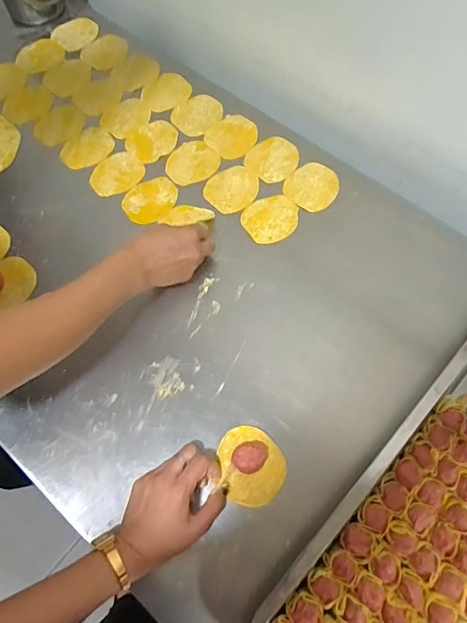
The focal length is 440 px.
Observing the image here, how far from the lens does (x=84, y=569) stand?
1.284 ft

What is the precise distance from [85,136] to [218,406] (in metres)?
0.48

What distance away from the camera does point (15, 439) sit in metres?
0.51

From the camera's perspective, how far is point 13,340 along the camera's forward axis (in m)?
0.38

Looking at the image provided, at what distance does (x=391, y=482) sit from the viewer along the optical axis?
1.506 ft

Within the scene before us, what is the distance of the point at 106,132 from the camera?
69.3 cm

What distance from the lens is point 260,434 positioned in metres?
0.51

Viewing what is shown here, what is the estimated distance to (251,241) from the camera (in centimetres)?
61.3

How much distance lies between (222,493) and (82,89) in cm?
67.1

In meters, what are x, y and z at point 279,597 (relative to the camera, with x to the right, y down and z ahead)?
(0.043, 0.267, 0.408)

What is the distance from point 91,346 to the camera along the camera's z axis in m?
0.55

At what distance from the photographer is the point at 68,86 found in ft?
2.41

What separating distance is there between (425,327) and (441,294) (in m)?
0.05

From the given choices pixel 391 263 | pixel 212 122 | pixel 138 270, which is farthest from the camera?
pixel 212 122

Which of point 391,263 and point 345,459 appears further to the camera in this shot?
point 391,263

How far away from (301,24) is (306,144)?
170 mm

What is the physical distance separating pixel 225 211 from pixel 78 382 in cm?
30.8

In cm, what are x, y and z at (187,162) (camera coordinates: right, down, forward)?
(-7.1, -23.0, 67.3)

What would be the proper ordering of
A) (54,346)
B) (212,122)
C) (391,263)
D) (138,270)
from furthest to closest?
(212,122) > (391,263) > (138,270) > (54,346)

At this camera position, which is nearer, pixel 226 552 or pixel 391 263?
pixel 226 552

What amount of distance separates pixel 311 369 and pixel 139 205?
1.113 ft

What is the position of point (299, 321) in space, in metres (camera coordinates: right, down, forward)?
(0.086, 0.013, 0.568)

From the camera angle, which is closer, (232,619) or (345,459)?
(232,619)
